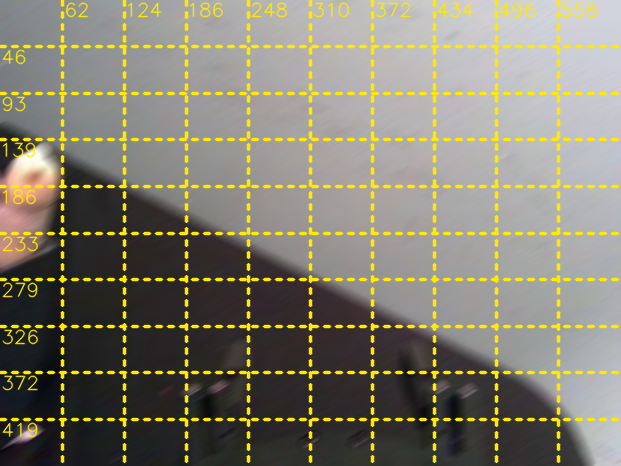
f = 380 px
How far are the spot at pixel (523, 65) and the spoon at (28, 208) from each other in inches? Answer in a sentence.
Between the spot at pixel (523, 65) and the spoon at (28, 208), the distance is 14.6 inches.
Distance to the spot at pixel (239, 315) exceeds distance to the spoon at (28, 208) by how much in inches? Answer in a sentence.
Behind the spoon at (28, 208), at a greater camera distance, sits the spot at pixel (239, 315), by 8.5 inches.
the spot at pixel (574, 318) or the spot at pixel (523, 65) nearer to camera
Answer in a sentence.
The nearer to the camera, of the spot at pixel (574, 318) and the spot at pixel (523, 65), is the spot at pixel (523, 65).
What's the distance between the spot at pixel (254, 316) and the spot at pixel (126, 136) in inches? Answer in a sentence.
Between the spot at pixel (254, 316) and the spot at pixel (126, 136), the distance is 11.0 inches.
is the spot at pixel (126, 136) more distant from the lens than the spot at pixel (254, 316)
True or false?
True
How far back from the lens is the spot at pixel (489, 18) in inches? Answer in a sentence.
The spot at pixel (489, 18) appears at a camera distance of 12.7 inches.
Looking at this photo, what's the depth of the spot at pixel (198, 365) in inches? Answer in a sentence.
The distance between the camera and the spot at pixel (198, 365) comes out to 11.5 inches.
